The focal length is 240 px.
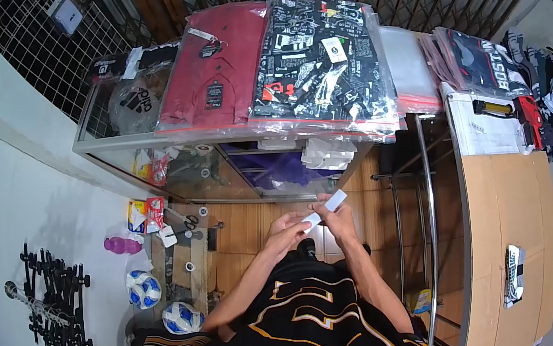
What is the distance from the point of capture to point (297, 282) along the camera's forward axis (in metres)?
0.485

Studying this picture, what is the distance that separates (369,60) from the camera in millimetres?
461

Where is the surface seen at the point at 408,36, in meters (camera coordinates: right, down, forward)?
(0.551, -0.573, 0.804)

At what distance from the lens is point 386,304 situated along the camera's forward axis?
402 mm

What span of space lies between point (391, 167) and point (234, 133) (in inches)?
51.01

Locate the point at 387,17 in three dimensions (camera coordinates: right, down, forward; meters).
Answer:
(0.849, -1.202, 1.466)

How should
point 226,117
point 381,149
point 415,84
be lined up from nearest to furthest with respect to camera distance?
1. point 226,117
2. point 415,84
3. point 381,149

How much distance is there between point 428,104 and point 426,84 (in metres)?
0.097

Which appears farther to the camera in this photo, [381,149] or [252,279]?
[381,149]

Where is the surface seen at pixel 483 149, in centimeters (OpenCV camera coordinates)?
(63.6, -6.1, 54.8)

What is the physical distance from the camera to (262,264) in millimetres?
508

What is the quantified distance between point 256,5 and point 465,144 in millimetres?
725

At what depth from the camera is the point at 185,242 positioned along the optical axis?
1.347 meters

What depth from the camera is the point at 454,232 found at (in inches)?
50.17

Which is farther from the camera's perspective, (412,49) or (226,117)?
(412,49)

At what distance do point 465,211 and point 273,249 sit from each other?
54.4 centimetres

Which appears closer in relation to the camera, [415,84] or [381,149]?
[415,84]

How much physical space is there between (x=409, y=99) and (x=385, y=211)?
97.5cm

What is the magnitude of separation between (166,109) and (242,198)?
3.546 ft

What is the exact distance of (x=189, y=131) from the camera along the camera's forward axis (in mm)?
500

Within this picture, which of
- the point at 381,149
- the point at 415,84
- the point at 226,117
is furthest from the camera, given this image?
the point at 381,149

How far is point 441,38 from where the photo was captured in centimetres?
61.9

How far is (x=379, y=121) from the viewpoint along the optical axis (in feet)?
1.496
